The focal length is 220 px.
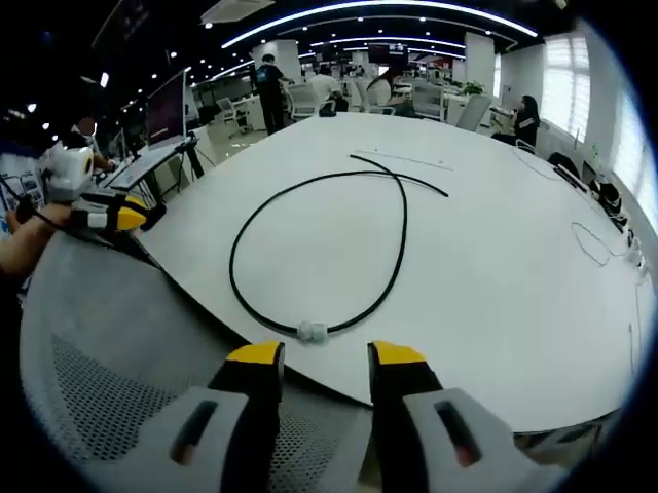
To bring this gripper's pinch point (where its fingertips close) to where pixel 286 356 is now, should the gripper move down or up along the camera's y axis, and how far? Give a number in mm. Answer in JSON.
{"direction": "down", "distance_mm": 57}

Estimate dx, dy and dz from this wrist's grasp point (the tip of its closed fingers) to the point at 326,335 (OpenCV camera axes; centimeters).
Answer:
(-0.6, 3.4, 10.2)

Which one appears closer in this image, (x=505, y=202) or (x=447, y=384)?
(x=447, y=384)

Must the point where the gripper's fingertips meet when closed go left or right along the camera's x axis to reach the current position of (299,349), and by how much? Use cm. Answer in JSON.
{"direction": "left", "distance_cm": 3.6}

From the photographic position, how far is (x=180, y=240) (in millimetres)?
369

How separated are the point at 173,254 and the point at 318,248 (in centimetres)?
29.2

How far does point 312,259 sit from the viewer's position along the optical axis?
0.301 meters

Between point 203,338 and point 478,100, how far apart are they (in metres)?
1.532

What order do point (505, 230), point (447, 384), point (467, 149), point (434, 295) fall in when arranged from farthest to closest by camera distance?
point (467, 149) → point (505, 230) → point (434, 295) → point (447, 384)

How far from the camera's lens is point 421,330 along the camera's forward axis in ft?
0.710

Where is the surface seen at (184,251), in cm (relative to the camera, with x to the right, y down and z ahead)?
(-27.3, 0.4, 34.7)

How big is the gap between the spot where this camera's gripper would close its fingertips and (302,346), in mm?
112

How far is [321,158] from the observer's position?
0.502m

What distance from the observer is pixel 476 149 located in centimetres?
50.1

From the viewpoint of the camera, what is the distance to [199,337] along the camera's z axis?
23.4cm

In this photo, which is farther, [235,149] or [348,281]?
[235,149]

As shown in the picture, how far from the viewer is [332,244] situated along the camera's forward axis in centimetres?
31.4

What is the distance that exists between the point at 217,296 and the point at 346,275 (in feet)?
0.607

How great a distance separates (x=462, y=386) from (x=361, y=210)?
0.300 meters

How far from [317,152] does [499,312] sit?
528 millimetres

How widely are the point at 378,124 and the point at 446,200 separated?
0.449 meters

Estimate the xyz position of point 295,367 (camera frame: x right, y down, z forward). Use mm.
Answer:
(-35, 127, 206)

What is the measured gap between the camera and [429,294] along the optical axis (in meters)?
0.244

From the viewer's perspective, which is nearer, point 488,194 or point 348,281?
point 348,281

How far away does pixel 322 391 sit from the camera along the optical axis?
7.21 inches

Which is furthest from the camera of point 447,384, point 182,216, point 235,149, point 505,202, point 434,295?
point 235,149

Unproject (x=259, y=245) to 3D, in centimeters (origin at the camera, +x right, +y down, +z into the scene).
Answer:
(-10.9, -0.5, 33.1)
